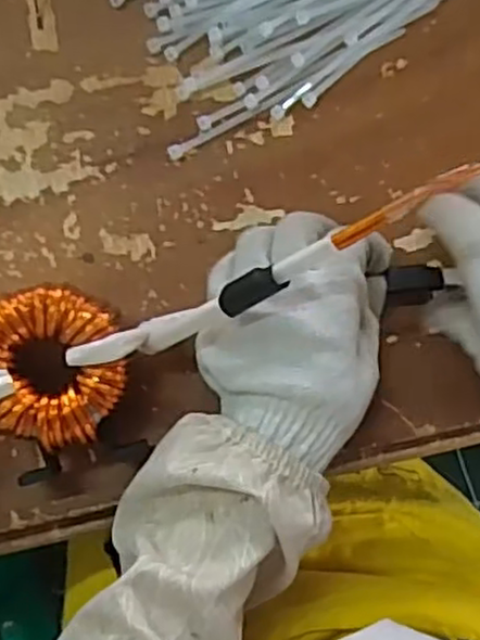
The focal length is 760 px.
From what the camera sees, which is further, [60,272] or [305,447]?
[60,272]

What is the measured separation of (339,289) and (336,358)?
0.111 ft

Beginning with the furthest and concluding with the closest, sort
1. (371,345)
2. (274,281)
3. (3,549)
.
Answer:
(3,549), (371,345), (274,281)

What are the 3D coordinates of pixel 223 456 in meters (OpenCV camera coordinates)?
(-0.007, 0.064, 0.353)

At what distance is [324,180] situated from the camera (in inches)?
16.93

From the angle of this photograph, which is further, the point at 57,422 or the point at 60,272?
the point at 60,272

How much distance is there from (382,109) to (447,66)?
4.4cm

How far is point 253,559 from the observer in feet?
1.127

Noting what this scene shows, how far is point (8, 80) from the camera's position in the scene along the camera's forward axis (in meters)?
0.443

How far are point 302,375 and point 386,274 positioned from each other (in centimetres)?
8.5

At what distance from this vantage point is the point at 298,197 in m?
0.429

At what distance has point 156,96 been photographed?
0.439 meters

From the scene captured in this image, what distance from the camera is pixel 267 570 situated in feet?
1.201

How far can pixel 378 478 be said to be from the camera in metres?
0.561

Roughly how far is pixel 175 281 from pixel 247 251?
0.053 metres

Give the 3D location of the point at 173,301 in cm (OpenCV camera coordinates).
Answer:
(-3.5, -0.9, 42.4)

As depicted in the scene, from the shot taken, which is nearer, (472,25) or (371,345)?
(371,345)

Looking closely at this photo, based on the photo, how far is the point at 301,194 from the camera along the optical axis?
429 millimetres

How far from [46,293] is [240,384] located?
0.101 m

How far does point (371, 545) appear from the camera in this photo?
500mm

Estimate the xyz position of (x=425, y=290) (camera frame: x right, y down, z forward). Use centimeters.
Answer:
(10.0, -1.6, 40.7)

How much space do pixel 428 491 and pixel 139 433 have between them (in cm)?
26.3

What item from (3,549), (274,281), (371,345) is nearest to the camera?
(274,281)
